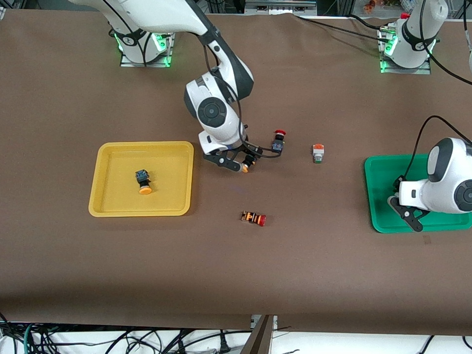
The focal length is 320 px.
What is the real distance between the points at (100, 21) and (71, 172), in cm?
65.8
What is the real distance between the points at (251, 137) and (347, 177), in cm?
36.6
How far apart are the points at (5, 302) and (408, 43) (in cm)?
158.5
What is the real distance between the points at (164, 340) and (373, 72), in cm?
117.6
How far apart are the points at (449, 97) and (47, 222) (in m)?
1.487
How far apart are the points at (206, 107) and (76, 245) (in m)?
0.680
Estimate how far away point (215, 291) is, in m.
0.989
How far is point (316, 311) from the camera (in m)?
0.970
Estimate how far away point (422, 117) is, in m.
1.180
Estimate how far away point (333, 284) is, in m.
0.994
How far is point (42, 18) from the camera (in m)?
1.323
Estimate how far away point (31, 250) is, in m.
1.031
